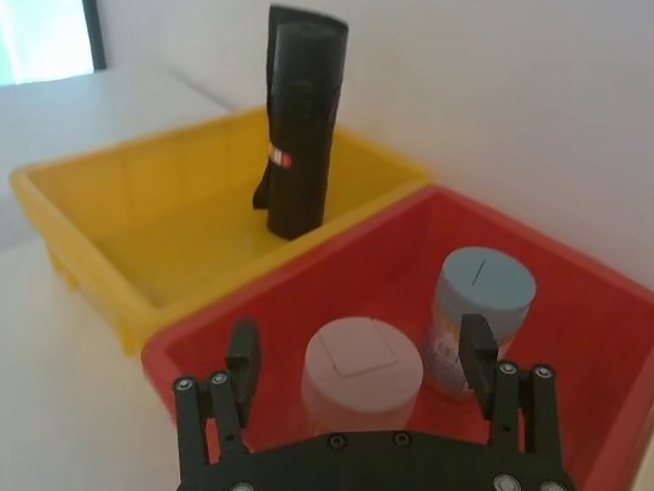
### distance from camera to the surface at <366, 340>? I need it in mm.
203 millimetres

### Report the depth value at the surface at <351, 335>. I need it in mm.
205 millimetres

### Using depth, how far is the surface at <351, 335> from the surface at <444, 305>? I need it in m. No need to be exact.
0.07 metres

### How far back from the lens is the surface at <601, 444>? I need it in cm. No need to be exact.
19 centimetres

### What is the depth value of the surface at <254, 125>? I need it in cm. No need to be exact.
42 centimetres

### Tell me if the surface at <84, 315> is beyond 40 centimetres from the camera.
no

